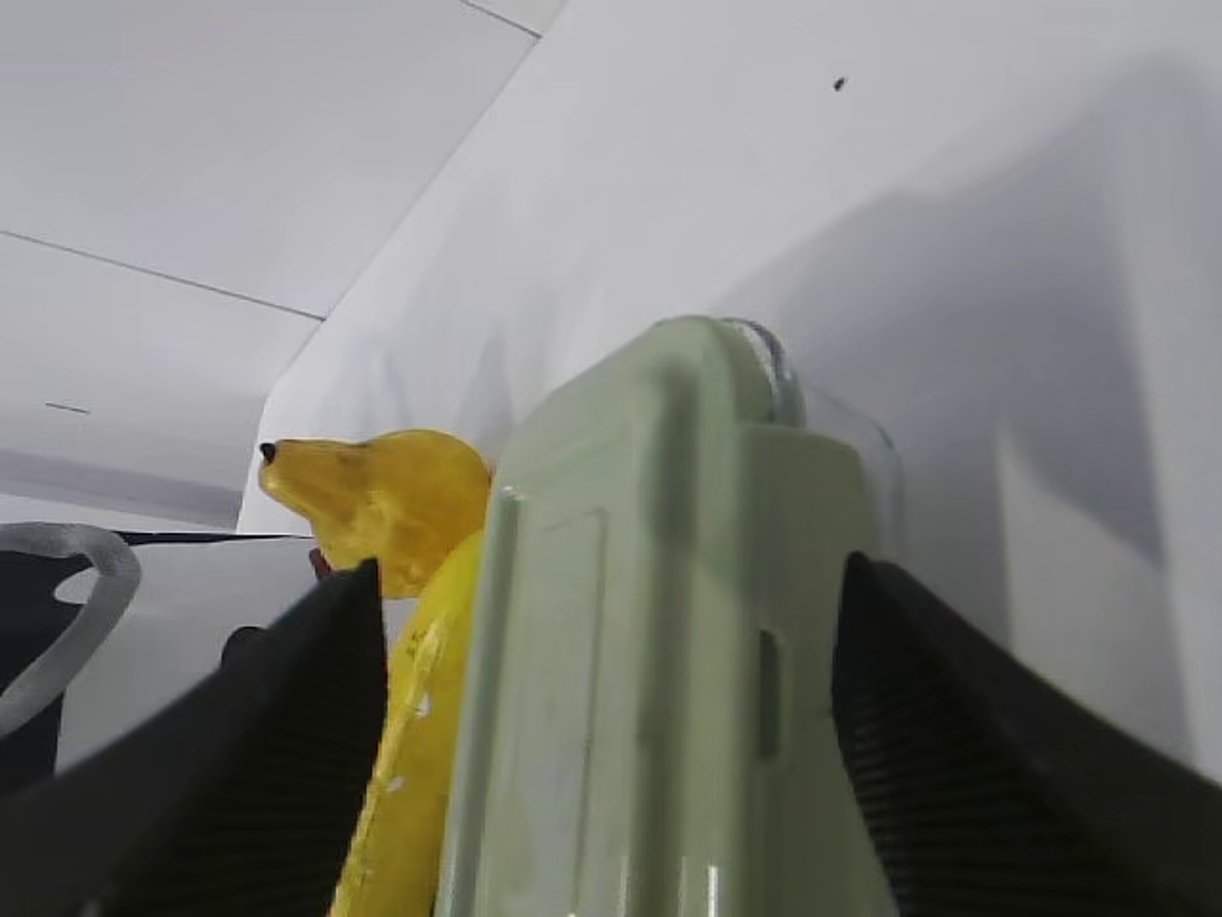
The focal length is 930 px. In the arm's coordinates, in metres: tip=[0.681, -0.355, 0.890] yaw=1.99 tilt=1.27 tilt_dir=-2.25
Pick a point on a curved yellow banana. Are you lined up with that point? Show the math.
Curved yellow banana: at (392, 864)
Where the gripper would land if lowered straight down: (771, 660)
Error right in the image ≈ -0.235 m
Error up in the image ≈ 0.009 m, ignoring height (the point only appears below the landing spot because of the viewpoint)
Image right, in the arm's axes = (cos(yaw), sin(yaw)) = (cos(1.99), sin(1.99)) = (-0.407, 0.913)
Image up, in the arm's axes = (-sin(yaw), cos(yaw)) = (-0.913, -0.407)
Move = error right * image right + error up * image up = -0.235 * (-0.407, 0.913) + 0.009 * (-0.913, -0.407) = (0.087, -0.218) m
Target = tip + move = (0.681, -0.355) + (0.087, -0.218) = (0.768, -0.573) m
Length of the move = sqrt(0.087^2 + (-0.218)^2) = 0.235 m
Lined up (within 0.02 m)? 0.235 >= 0.02, so no
